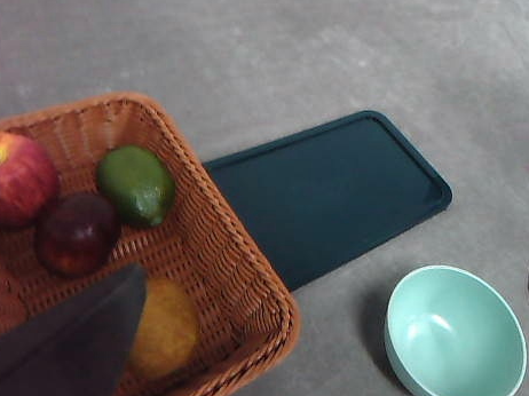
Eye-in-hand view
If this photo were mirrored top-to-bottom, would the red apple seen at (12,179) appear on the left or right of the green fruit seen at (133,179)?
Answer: Left.
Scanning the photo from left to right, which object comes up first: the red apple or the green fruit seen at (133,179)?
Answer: The red apple.
